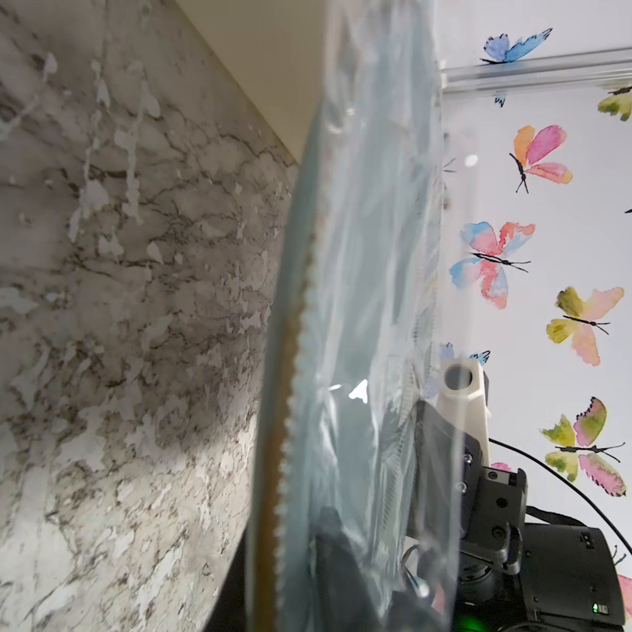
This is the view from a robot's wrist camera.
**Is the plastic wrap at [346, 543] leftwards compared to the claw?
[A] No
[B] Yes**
[A]

